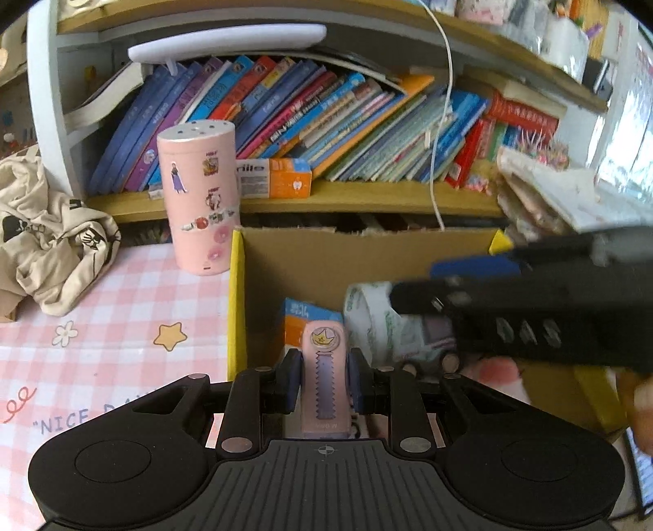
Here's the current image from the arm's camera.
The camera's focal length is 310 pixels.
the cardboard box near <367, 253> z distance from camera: 24.2 centimeters.
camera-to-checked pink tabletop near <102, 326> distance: 26.3 centimeters.
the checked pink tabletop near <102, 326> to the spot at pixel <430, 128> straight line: 53.3 centimeters.
